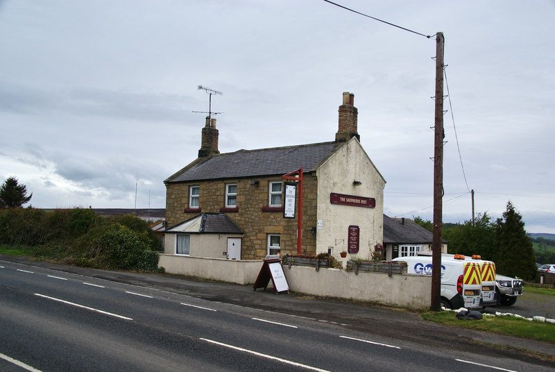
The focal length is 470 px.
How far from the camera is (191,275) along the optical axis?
21.9 metres

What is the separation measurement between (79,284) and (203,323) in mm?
8250

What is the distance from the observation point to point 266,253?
80.6ft

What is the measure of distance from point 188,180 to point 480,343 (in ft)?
69.8

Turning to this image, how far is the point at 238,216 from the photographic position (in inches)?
1019

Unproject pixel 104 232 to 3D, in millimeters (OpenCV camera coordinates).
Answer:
(-9221, 2495, 25047)

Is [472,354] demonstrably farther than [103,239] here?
No

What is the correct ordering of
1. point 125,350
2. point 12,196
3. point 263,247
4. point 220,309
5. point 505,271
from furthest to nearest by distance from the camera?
point 12,196, point 505,271, point 263,247, point 220,309, point 125,350

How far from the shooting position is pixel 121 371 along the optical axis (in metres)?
7.21

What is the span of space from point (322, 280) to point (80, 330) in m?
9.19

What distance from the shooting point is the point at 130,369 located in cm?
732

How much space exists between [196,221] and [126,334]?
15.8 metres

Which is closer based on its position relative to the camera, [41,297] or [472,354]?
[472,354]

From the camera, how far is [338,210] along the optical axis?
23984 millimetres

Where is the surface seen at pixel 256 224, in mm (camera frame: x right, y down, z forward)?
(-1123, 2044, 24953)

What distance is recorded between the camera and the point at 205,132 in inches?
1300

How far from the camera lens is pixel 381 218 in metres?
27.2

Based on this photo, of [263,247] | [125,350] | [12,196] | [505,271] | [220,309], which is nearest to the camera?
[125,350]

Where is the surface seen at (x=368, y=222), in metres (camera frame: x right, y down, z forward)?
(5.00, 2.01, 25.95)

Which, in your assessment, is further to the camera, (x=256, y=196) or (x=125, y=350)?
(x=256, y=196)

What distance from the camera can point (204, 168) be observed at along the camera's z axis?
2994 centimetres

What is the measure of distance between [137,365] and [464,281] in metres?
10.5

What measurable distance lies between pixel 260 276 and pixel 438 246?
269 inches
